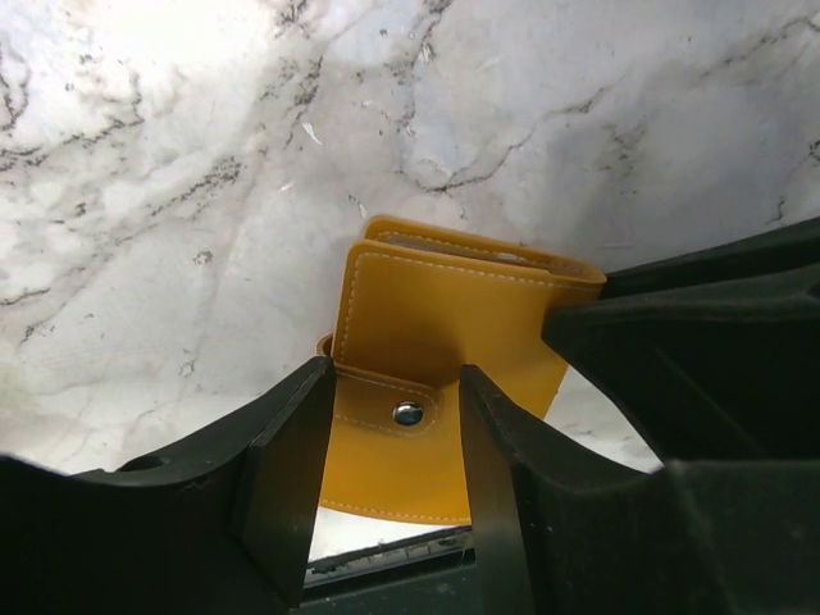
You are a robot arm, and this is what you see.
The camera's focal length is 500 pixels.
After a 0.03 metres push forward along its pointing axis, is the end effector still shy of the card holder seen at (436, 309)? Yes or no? no
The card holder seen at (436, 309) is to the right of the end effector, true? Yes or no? yes
